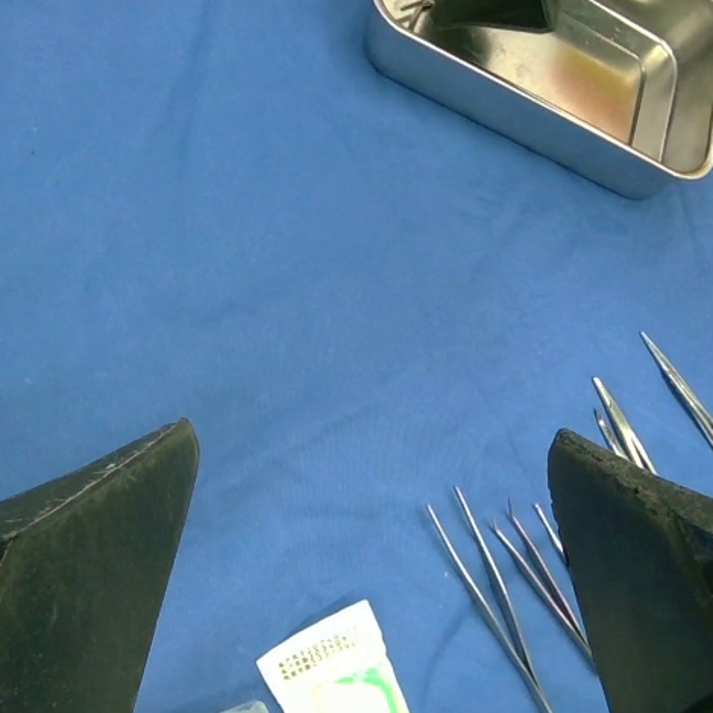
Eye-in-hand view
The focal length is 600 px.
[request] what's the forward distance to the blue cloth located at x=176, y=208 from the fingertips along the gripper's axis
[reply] Roughly 182 mm
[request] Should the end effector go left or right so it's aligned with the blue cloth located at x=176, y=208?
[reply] Left
